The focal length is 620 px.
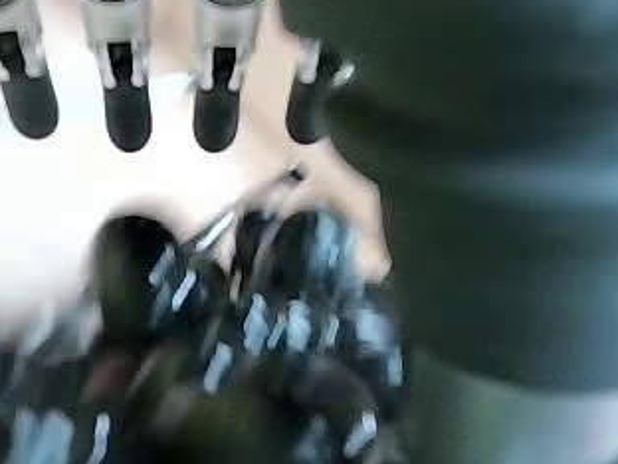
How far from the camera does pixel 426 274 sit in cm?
8.1

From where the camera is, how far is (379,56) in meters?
0.068

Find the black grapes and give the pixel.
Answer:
(210,425)

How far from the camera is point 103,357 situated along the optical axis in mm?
177

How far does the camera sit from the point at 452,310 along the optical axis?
3.29 inches

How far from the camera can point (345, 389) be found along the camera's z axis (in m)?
0.194

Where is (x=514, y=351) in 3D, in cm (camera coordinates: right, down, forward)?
(2.6, 1.6, 8.5)

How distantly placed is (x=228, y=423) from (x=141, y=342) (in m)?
0.049

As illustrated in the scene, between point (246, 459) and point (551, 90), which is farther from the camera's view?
point (246, 459)

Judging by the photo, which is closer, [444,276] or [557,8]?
[557,8]

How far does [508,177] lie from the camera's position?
0.068 meters

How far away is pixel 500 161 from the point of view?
6.7 centimetres

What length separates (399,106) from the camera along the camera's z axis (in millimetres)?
70

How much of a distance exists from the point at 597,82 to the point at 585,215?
0.014 meters

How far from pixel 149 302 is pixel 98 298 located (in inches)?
0.75

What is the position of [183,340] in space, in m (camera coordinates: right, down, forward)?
(-0.040, 0.034, 0.194)

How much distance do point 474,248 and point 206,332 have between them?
0.138 metres

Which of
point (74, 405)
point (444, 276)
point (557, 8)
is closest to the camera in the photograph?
point (557, 8)
